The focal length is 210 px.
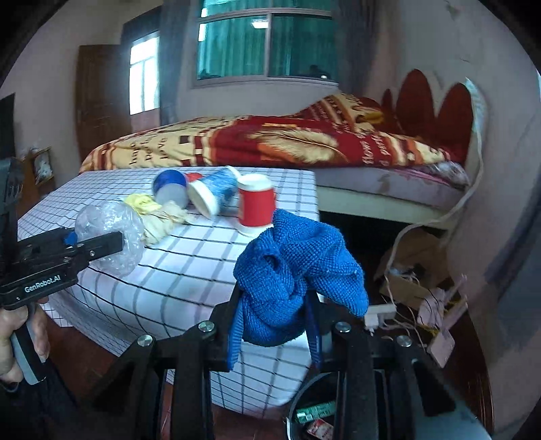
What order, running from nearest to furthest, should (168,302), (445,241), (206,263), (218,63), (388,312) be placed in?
(168,302)
(206,263)
(388,312)
(445,241)
(218,63)

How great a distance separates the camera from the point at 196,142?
2.176 feet

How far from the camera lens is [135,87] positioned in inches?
72.15

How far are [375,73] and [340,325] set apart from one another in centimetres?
228.1

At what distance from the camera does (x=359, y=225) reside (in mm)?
984

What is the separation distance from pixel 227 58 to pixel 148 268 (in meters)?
2.372

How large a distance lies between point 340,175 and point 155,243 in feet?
1.955

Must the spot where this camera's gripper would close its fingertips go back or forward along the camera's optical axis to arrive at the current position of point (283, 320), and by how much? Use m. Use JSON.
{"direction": "back", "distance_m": 0.036}

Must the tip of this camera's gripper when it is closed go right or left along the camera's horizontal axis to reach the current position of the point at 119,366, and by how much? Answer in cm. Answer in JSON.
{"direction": "left", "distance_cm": 5.5}

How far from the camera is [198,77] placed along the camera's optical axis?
170.2 centimetres

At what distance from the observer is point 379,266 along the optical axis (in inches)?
33.47

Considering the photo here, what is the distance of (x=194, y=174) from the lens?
0.457 meters

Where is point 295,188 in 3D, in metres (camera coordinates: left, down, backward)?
(-0.052, -0.106, -0.481)

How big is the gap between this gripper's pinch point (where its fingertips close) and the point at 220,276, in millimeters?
135

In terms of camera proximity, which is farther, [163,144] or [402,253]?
[402,253]

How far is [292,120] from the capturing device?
100.4 cm

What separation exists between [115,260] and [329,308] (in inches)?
6.80

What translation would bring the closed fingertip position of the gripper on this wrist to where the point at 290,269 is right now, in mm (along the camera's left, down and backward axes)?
(-7, -20, 33)

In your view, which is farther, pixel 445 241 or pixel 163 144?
pixel 445 241

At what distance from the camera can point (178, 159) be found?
0.680 metres

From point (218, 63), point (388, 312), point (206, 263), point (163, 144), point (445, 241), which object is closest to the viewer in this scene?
point (206, 263)

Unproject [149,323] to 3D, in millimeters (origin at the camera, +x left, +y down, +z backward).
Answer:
(152, 110, -207)

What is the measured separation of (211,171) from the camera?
0.597m

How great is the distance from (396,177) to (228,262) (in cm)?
65.8

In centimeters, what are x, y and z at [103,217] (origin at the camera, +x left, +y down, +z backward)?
(15.2, -1.5, -14.0)

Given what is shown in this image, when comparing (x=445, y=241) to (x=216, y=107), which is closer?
(x=445, y=241)

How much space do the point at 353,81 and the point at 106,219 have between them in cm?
216.7
